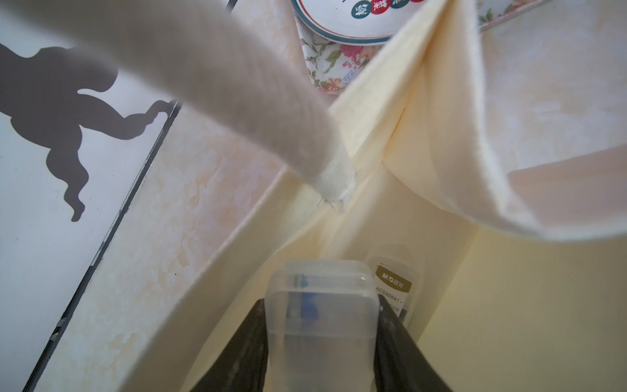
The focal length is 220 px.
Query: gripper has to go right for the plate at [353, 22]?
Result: yes
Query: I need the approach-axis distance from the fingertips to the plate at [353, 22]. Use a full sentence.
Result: Projected onto the approach axis, the distance from the fingertips to the plate at [353, 22] comes to 17.9 cm.
